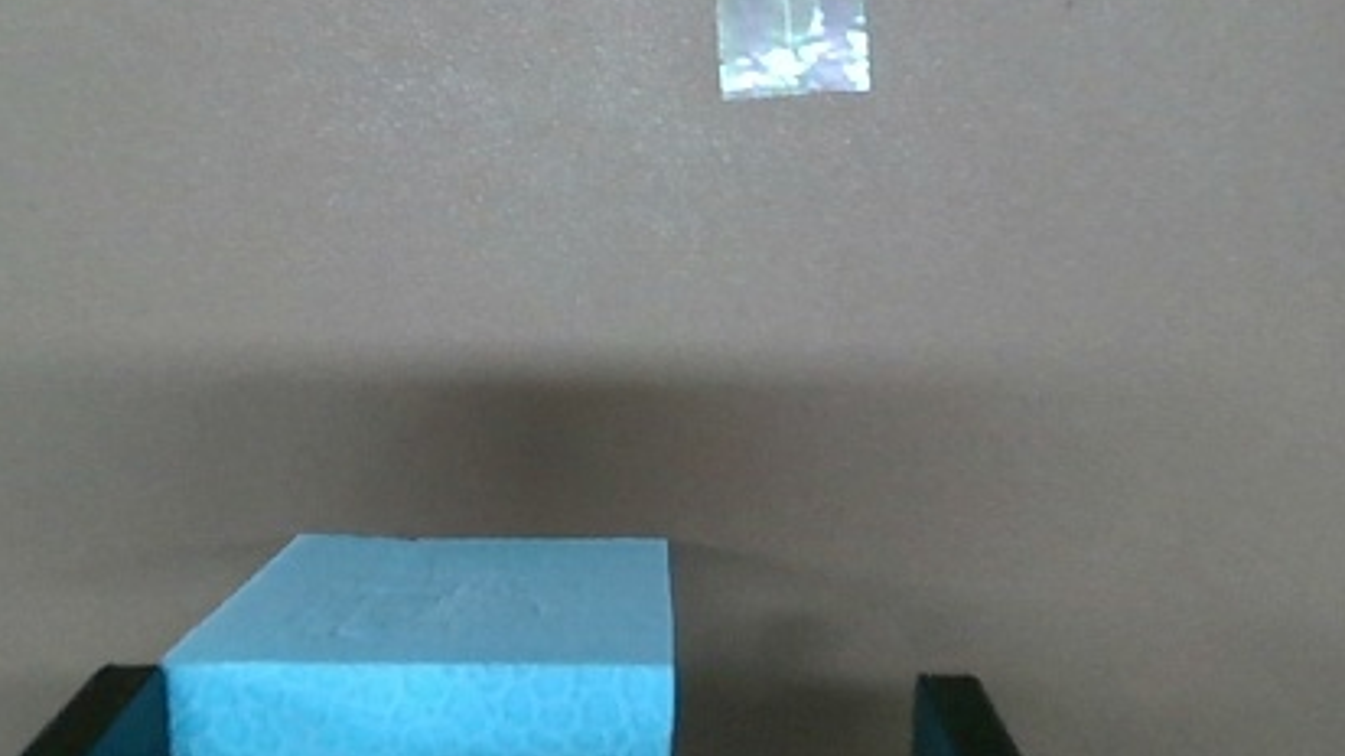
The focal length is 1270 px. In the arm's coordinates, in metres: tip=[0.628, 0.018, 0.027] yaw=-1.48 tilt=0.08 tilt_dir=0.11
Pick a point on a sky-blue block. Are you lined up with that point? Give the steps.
Sky-blue block: pixel (424, 728)
Spot straight below the gripper: (546, 700)
Gap right in the picture: about -0.013 m
Gap up in the picture: about 0.003 m
Picture right, in the arm's axes = (cos(yaw), sin(yaw)) = (cos(-1.48), sin(-1.48)) = (0.091, -0.996)
Picture up, in the arm's axes = (-sin(yaw), cos(yaw)) = (0.996, 0.091)
Move = gap right * picture right + gap up * picture up = -0.013 * (0.091, -0.996) + 0.003 * (0.996, 0.091) = (0.002, 0.013) m
Target = tip + move = (0.628, 0.018) + (0.002, 0.013) = (0.630, 0.031) m
Distance to move = sqrt(0.002^2 + 0.013^2) = 0.013 m
Lined up (within 0.02 m)? 0.013 < 0.02, so yes
